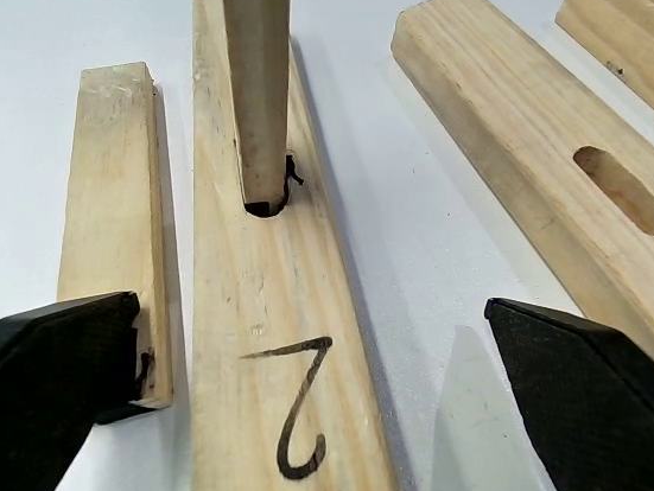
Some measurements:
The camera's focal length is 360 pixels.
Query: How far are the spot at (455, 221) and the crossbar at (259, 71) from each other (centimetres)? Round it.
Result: around 8 centimetres
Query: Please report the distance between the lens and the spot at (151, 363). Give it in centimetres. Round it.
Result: around 9 centimetres
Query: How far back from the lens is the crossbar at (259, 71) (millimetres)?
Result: around 68 millimetres
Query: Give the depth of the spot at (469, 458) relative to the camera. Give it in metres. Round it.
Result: around 0.09 metres
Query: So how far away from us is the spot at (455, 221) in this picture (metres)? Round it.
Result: around 0.13 metres
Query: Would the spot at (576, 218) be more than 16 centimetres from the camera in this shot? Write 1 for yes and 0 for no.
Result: 0
